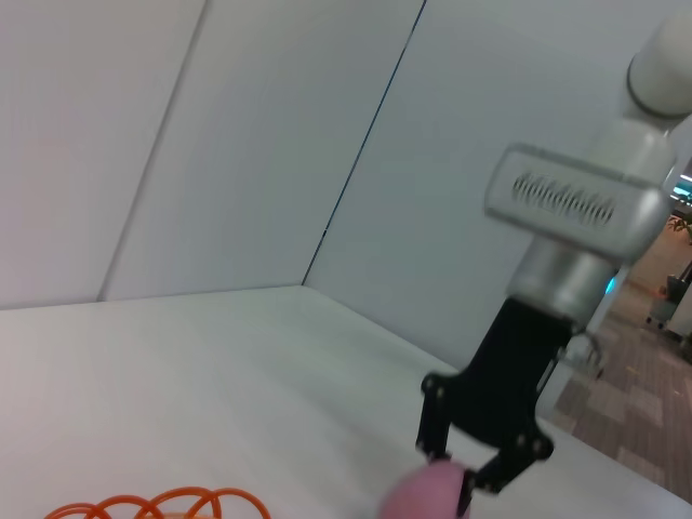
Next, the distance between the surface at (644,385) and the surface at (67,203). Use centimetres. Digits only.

367.0

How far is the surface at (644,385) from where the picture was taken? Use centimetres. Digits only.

361.3

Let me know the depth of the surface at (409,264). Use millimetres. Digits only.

926

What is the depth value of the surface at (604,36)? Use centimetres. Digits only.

80.7

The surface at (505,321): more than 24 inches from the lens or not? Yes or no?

No

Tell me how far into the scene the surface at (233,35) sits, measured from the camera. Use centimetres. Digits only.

62.0

